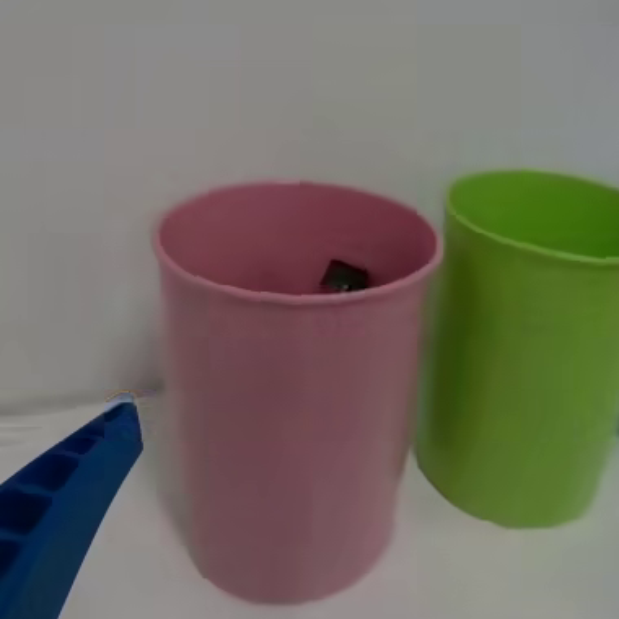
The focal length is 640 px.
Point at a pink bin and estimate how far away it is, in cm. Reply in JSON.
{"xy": [300, 396], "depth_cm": 32.3}
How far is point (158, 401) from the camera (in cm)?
55.4
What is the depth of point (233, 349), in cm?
31.1
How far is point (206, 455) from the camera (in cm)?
35.3
